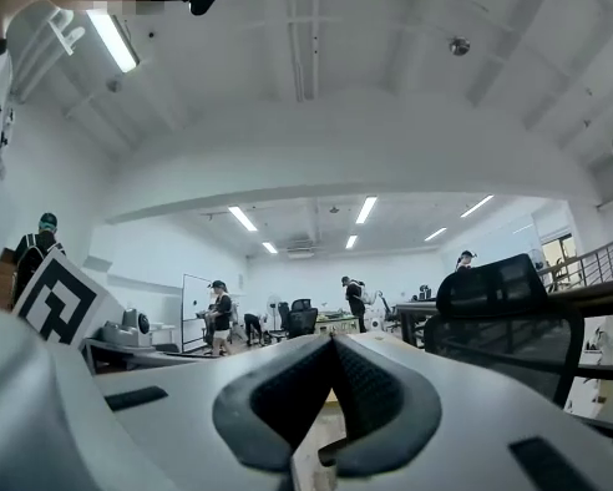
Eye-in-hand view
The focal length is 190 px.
- does pixel (x=223, y=234) sit further than 9 m away from the lens
Return a boolean.
- False
- does pixel (x=305, y=105) sit further than 3 m away from the lens
Return a boolean.
- False
- does pixel (x=285, y=253) sit further than 9 m away from the lens
Return a boolean.
- False
- does pixel (x=182, y=269) sit further than 8.5 m away from the lens
Return a boolean.
- False
- does pixel (x=257, y=327) sit further than 3 m away from the lens
Return a boolean.
- True
- does pixel (x=383, y=100) sit further than 4 m away from the lens
Return a boolean.
- False
- How far off is pixel (x=497, y=204) from whoever took this picture? I need it in m.
- Approximately 3.3 m
